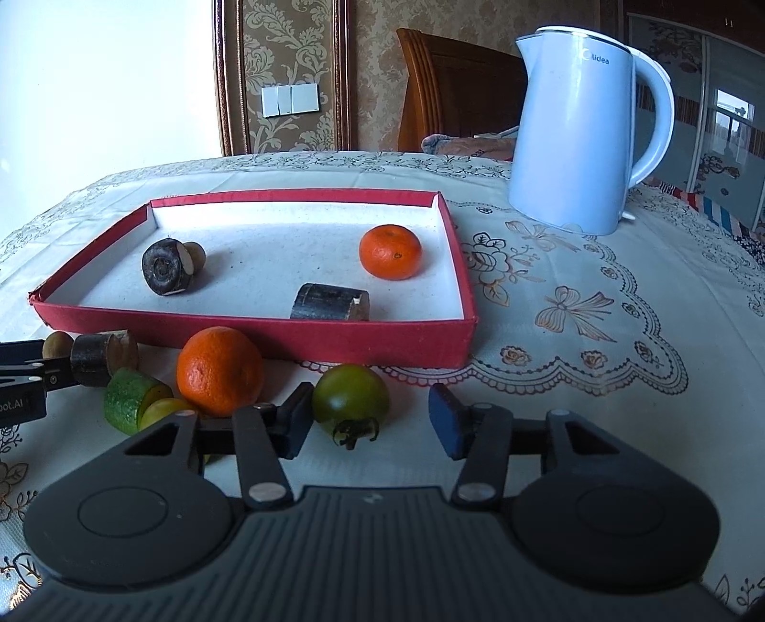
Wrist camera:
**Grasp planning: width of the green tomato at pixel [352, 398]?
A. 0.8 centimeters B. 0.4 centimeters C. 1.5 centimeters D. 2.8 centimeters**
D. 2.8 centimeters

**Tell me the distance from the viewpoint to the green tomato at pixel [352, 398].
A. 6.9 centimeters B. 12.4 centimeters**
B. 12.4 centimeters

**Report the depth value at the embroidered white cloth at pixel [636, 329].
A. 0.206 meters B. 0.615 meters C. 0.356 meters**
A. 0.206 meters

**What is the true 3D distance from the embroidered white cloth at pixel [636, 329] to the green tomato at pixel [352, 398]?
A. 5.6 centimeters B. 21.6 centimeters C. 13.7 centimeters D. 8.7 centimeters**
B. 21.6 centimeters

